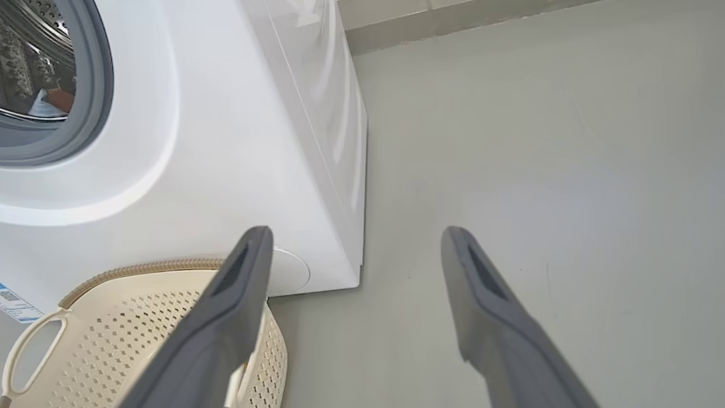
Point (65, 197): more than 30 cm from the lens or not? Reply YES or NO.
YES
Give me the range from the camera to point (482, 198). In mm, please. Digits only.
651
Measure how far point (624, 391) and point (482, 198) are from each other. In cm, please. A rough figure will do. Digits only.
30
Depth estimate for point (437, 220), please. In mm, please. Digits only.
642
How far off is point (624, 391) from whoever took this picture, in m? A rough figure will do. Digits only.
0.43
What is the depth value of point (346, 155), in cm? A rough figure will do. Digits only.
59
